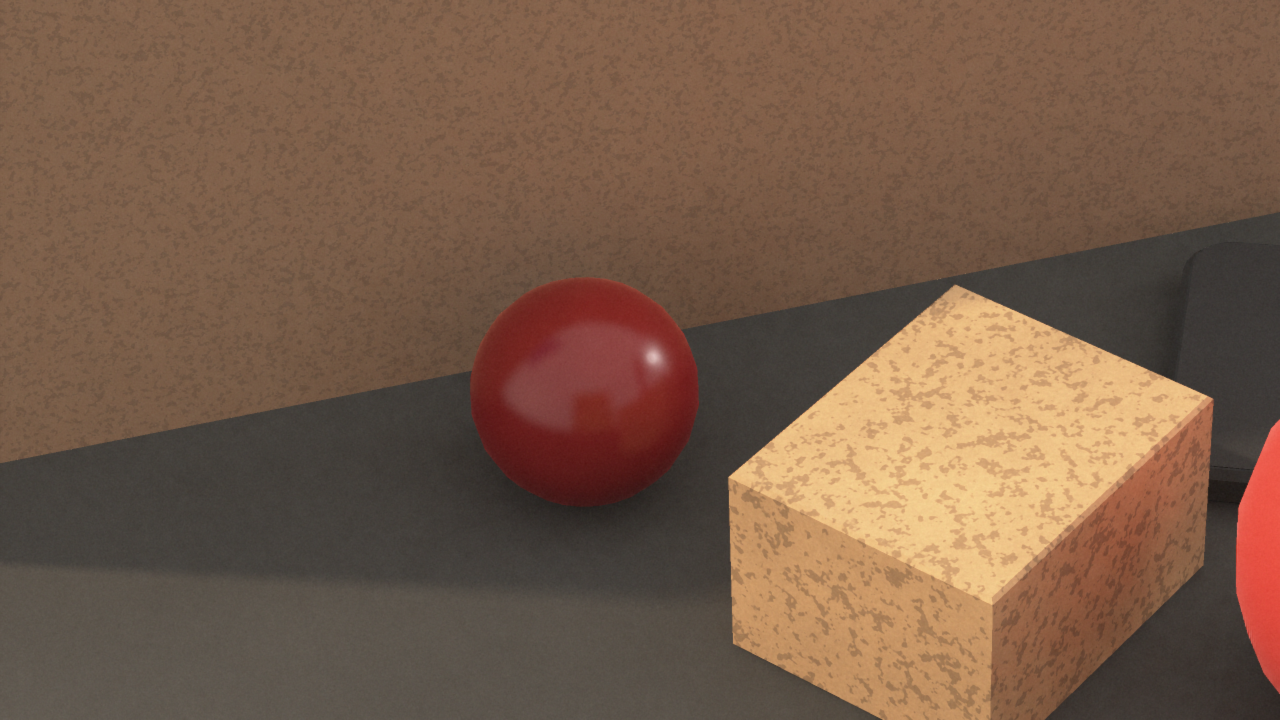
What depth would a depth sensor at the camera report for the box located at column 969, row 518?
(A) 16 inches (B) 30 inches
(B) 30 inches
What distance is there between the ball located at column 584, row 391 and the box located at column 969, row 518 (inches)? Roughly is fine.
3 inches.
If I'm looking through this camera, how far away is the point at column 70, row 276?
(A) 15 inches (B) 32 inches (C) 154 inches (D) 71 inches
(B) 32 inches
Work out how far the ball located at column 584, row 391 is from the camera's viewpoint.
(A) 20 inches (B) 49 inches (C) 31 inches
(C) 31 inches
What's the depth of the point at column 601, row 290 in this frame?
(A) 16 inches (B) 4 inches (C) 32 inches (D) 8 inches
(C) 32 inches
